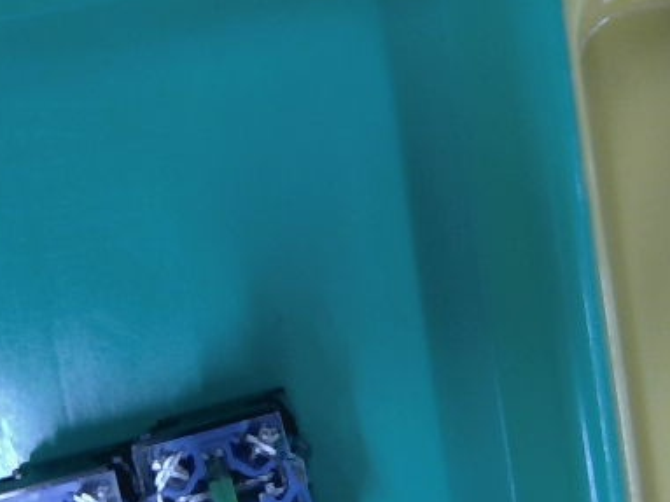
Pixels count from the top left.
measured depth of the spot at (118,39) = 0.197 metres
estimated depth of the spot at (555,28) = 0.171 metres
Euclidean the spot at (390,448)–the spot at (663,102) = 0.110 metres
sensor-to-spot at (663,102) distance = 0.206 metres
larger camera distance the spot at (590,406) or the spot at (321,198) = The spot at (321,198)
